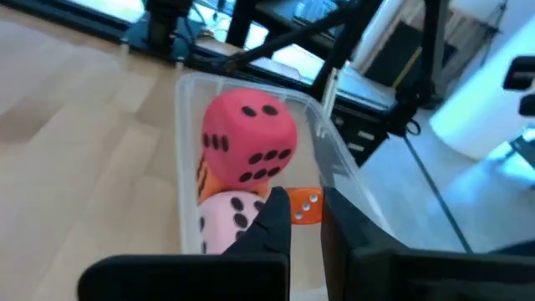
**Question:** With the gripper camera view in mind, would the red die located at (x=249, y=130) be wider than 2in?
A: No
B: Yes
**Answer:** B

**Question:** Direction in the image for moving the red die located at (x=249, y=130) to the pale pink die located at (x=229, y=209)? Select up or down.
A: down
B: up
**Answer:** A

